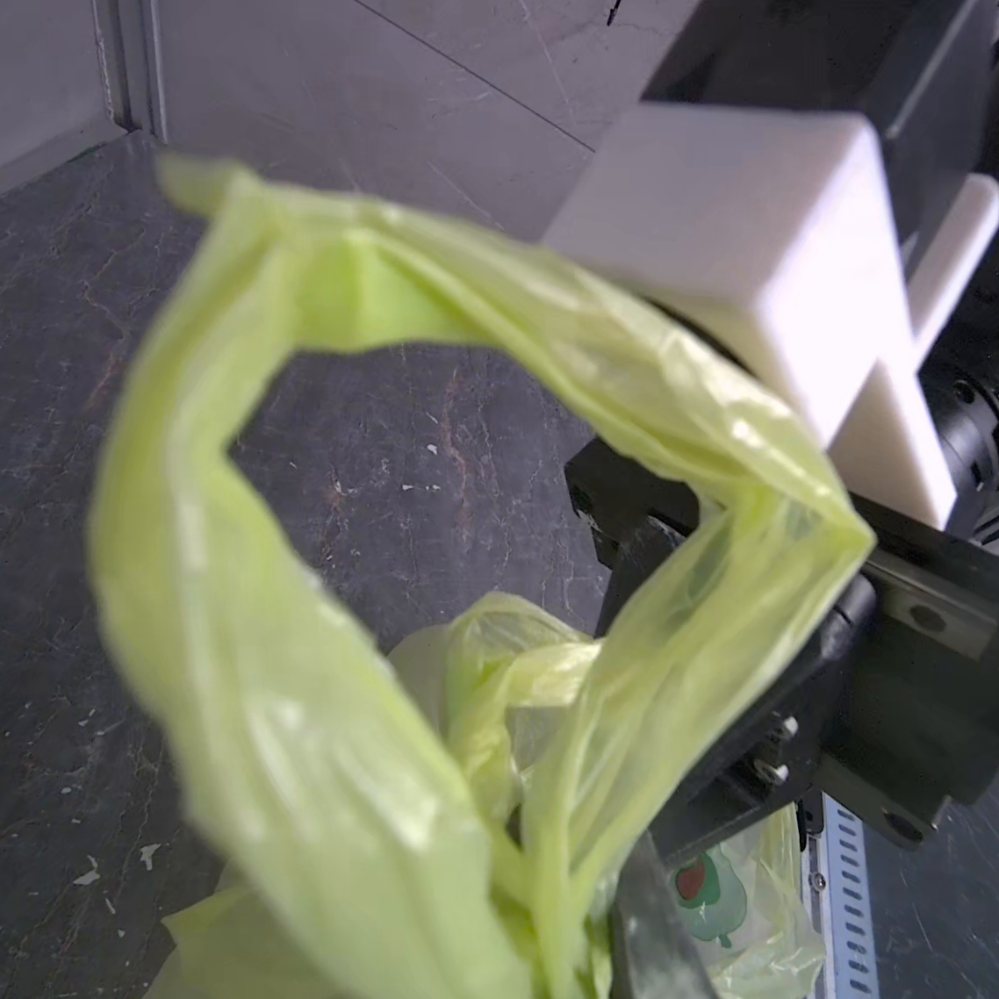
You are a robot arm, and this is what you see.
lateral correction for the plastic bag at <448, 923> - Left.
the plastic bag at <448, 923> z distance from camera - 5.9 cm.
